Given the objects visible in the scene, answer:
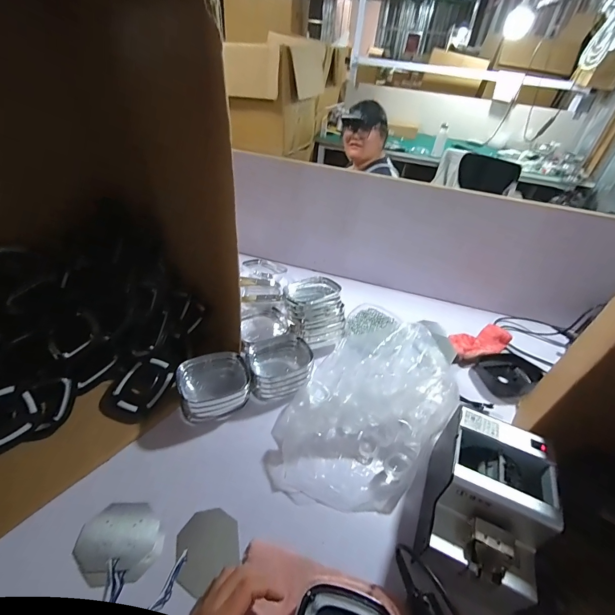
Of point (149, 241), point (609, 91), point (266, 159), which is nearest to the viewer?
point (149, 241)

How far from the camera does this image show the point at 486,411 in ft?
2.155

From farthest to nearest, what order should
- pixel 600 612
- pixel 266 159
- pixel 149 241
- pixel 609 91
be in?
pixel 609 91
pixel 266 159
pixel 149 241
pixel 600 612

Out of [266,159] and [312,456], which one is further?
[266,159]

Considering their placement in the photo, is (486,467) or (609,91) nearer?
(486,467)

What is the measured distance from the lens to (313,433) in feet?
1.877

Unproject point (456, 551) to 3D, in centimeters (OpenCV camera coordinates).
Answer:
(17.9, 29.4, 40.9)

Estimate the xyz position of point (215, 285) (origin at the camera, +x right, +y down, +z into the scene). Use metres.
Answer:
(-0.167, -0.039, 0.617)

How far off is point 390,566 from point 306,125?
2.009 metres

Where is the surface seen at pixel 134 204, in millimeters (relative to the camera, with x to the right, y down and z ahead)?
(-325, -194, 638)

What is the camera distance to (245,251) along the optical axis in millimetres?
970

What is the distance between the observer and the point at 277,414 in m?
0.610

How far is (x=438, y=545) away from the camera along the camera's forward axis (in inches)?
16.25

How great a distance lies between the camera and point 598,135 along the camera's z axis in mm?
1949

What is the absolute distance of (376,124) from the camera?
4.490 ft

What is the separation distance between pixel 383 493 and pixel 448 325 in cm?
46.9

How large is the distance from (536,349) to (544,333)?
0.085m

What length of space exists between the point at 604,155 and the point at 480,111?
0.821 m

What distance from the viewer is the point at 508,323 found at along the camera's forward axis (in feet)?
2.838

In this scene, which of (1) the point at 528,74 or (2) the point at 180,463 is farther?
(1) the point at 528,74

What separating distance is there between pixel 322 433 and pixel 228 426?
16.5 cm

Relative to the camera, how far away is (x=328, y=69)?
2116 mm

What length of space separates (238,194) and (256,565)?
0.774m
